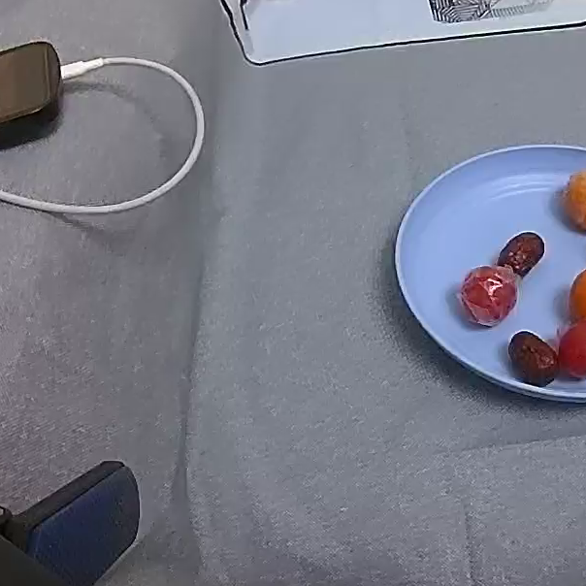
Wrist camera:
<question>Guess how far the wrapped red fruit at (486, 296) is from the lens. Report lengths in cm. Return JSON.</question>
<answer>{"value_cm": 39.2}</answer>
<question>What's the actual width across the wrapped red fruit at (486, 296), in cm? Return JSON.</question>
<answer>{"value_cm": 3.3}</answer>
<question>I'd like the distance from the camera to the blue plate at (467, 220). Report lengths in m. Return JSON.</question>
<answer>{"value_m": 0.452}</answer>
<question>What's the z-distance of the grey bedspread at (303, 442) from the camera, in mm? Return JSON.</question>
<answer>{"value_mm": 371}</answer>
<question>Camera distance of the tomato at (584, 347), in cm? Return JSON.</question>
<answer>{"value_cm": 36.3}</answer>
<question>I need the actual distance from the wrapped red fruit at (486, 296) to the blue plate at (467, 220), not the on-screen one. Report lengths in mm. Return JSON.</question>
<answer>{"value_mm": 77}</answer>
